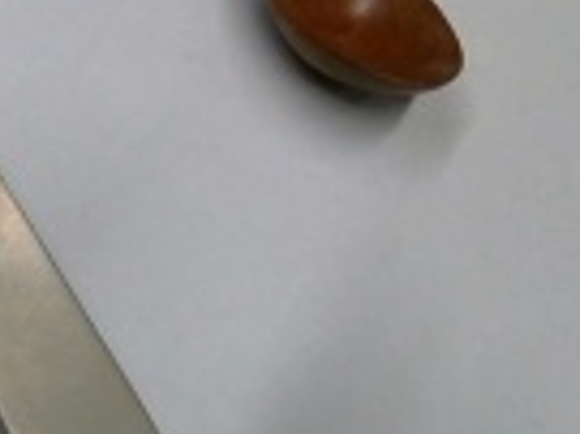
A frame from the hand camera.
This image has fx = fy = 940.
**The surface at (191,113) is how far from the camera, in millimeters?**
Roughly 200 millimeters

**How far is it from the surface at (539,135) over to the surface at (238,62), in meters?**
Roughly 0.071 meters

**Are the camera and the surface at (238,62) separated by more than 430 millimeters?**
Nope

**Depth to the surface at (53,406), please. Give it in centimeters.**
Roughly 15.1 centimeters

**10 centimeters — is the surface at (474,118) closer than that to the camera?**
Nope

